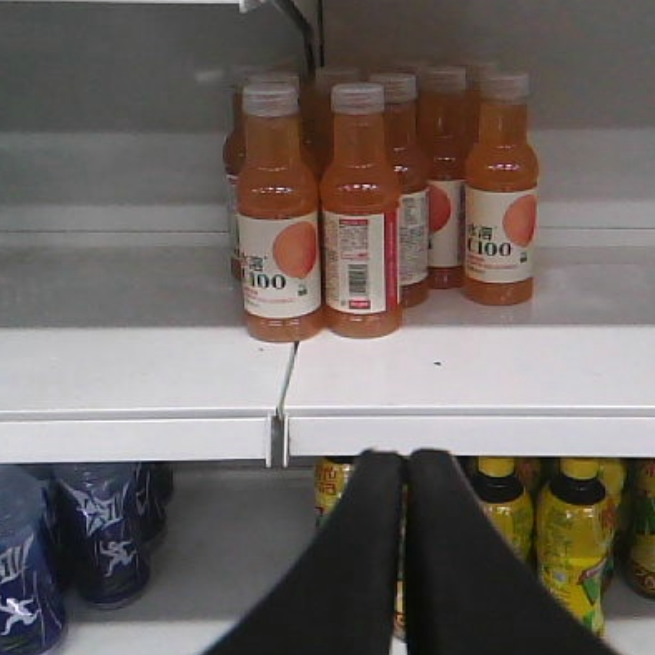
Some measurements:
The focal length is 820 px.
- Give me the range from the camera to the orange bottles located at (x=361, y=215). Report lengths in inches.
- Roughly 24.6 in from the viewpoint.
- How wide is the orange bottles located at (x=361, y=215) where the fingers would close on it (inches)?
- 2.3 in, roughly.
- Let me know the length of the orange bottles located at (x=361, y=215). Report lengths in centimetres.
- It measures roughly 20.0 cm.
